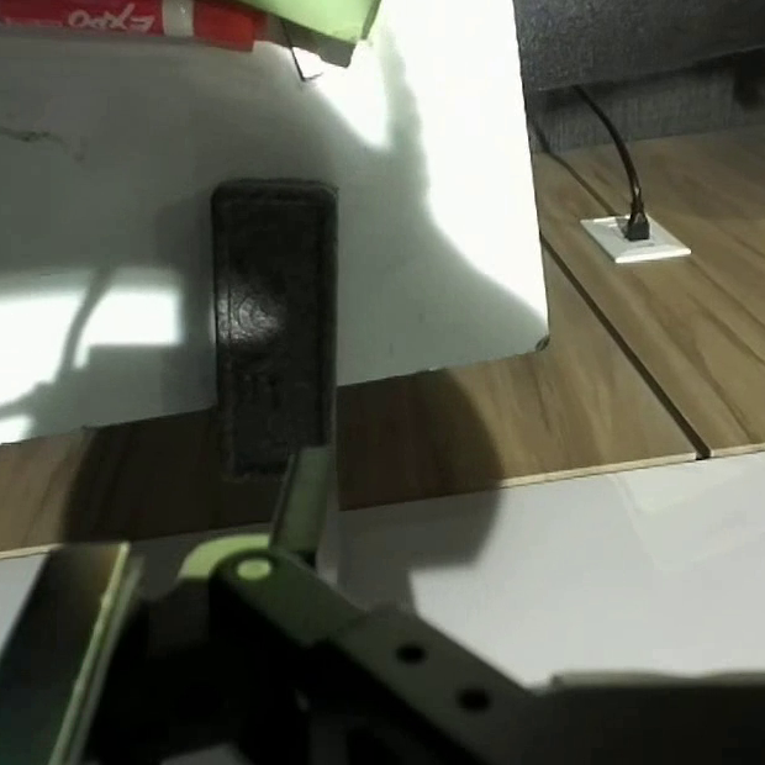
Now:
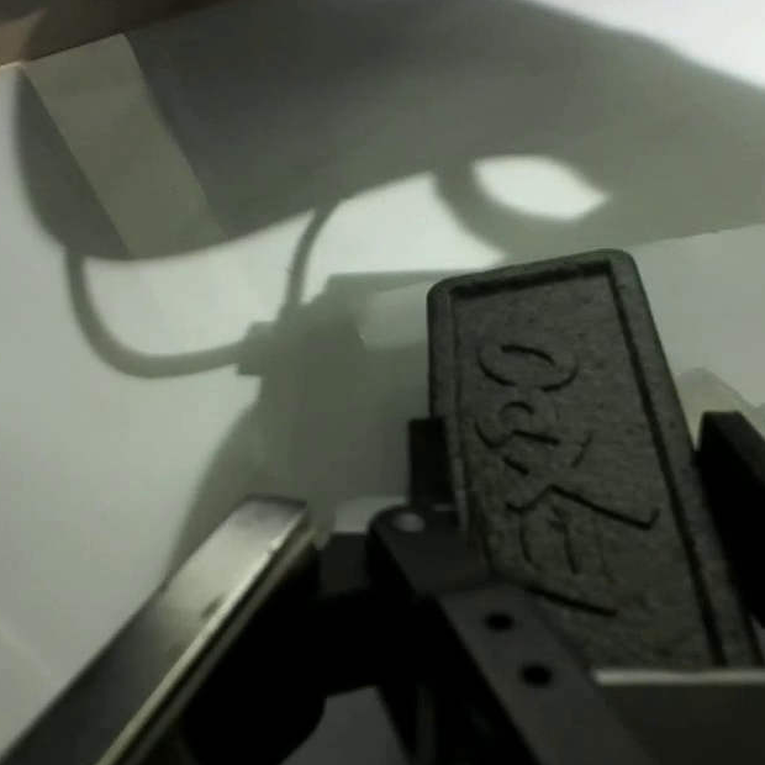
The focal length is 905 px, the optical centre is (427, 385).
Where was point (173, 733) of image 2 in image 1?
on the gripper
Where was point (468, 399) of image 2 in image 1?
moved
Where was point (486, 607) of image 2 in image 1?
on the gripper
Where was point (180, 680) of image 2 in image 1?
on the gripper
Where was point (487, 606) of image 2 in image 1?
on the gripper
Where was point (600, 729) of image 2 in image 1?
on the gripper
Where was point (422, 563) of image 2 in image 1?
on the gripper
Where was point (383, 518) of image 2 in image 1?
on the gripper
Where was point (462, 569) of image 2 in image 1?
on the gripper
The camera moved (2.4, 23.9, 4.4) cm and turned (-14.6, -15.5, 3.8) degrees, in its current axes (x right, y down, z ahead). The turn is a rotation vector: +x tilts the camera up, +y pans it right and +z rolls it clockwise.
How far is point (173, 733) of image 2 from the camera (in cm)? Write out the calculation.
Same point in image 1: it moves with the camera, so can't triangulate
Estimated depth ≈ 8.5 cm
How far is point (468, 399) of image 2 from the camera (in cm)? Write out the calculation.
Same point in image 1: it moved, so can't triangulate
Estimated depth ≈ 17.8 cm
